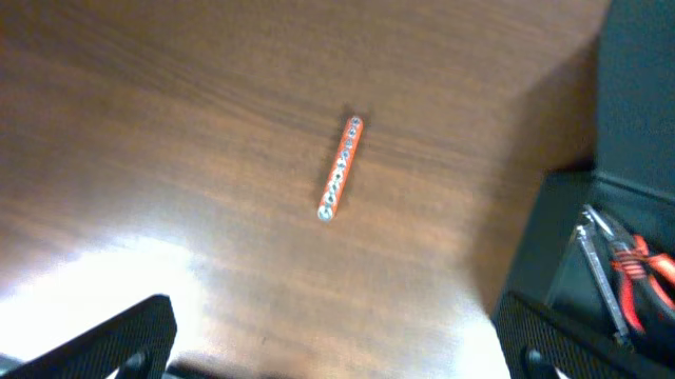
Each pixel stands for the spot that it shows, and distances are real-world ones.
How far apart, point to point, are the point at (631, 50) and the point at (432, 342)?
40 cm
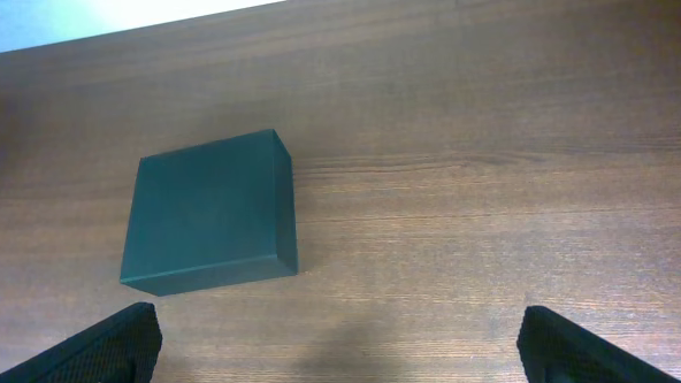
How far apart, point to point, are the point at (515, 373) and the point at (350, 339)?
18 cm
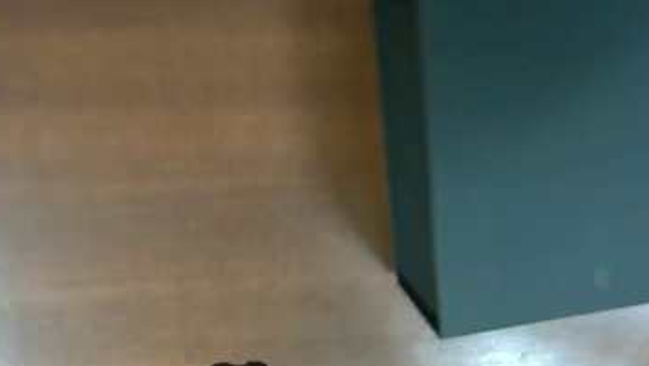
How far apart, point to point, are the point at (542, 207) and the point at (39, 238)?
29 cm
